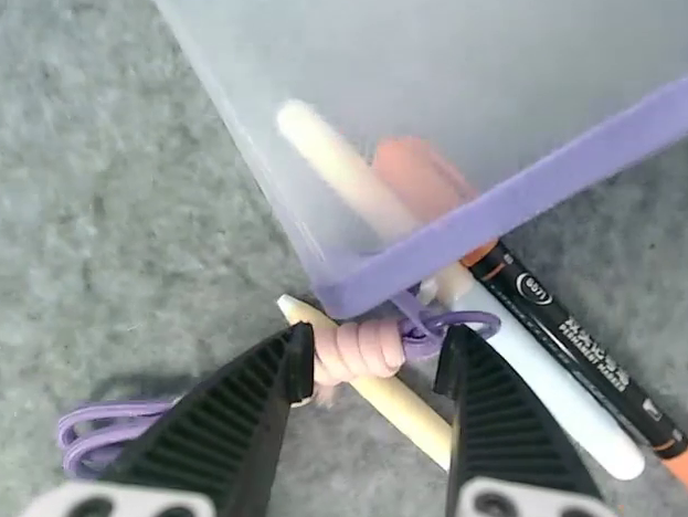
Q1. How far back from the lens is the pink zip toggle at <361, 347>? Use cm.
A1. Estimated at 13.2 cm.

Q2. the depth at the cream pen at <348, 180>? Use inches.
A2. Close to 6.0 in.

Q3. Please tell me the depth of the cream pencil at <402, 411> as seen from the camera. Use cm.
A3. 14.9 cm or so.

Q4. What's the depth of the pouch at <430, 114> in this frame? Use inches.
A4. It's roughly 5.7 in from the lens.

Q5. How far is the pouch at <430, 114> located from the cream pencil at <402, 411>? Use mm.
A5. It's about 89 mm.

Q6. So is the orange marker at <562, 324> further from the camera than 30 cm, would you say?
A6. no

